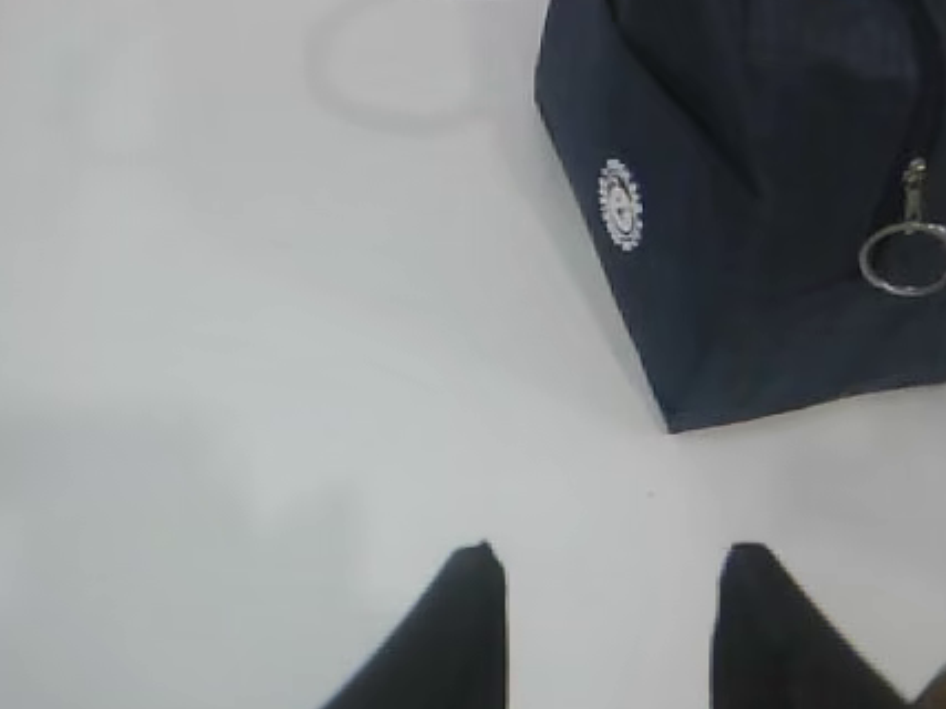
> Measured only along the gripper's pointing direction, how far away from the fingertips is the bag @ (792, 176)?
About 20.4cm.
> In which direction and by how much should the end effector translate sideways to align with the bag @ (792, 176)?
Right: 5.4cm.
